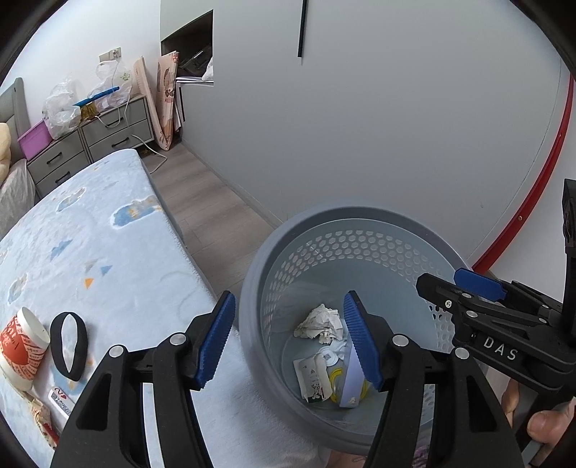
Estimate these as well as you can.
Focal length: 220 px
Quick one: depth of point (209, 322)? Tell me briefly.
About 87 mm.
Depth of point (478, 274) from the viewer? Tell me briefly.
Close to 145 mm.
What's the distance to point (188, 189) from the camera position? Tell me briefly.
Maybe 1021 mm.
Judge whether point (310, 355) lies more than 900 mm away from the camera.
no
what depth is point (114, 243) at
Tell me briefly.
Point (114, 243) sits about 214 mm away.
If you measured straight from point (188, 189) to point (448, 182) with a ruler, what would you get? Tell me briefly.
Somewhere around 1082 mm.
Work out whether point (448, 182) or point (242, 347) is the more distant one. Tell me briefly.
I'd go with point (448, 182).
